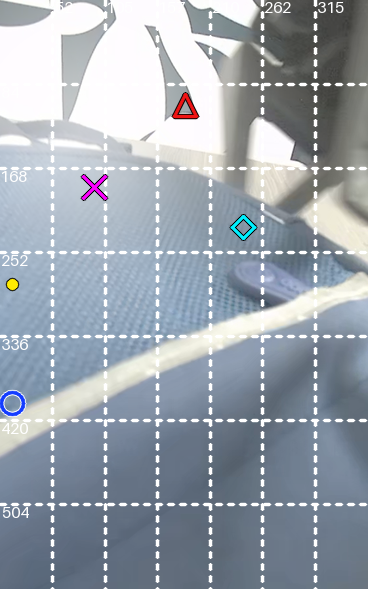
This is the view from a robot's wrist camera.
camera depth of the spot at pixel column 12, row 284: 8.7 cm
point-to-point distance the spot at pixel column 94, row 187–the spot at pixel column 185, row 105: 64.2 cm
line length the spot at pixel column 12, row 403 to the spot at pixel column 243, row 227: 9.4 cm
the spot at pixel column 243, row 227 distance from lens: 14.1 cm
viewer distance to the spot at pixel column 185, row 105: 73.4 cm
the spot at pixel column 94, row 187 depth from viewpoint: 13.8 cm
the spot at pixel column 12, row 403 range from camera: 6.3 cm
